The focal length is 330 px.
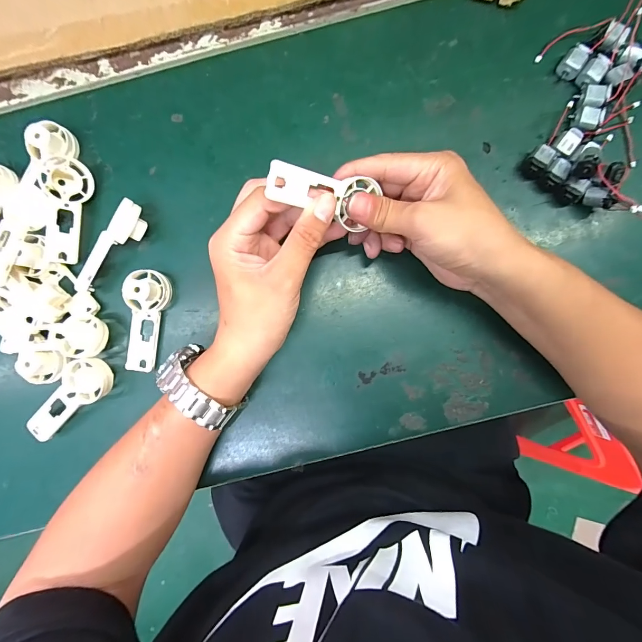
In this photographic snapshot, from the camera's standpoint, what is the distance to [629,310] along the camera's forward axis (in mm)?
234

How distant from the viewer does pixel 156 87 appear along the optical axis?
324 mm

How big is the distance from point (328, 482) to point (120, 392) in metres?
0.259

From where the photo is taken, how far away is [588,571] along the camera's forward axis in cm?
21.1

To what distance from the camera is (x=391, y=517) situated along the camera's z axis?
12.25 inches

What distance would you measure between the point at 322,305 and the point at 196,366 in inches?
4.93

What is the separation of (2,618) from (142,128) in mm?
398

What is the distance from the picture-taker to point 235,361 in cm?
24.2

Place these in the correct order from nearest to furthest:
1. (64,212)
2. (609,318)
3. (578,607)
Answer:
(578,607), (609,318), (64,212)

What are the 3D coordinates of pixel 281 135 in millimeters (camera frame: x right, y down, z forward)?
(-38, -177, 320)

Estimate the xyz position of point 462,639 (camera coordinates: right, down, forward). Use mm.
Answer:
(75, 169, 177)

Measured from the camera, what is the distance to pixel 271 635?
0.207 meters

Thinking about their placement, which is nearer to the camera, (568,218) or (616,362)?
(616,362)

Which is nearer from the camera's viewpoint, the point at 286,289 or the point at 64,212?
the point at 286,289

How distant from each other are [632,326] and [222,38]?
42.5 centimetres

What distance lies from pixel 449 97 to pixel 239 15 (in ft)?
0.684

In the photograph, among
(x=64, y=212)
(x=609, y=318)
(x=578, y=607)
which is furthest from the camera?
(x=64, y=212)

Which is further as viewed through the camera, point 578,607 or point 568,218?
point 568,218

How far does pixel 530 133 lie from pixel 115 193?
1.301 ft

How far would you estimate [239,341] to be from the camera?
0.782ft

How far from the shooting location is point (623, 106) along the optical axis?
12.06 inches

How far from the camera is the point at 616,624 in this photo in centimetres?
17.5

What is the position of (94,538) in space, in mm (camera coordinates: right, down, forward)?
(-166, 160, 245)
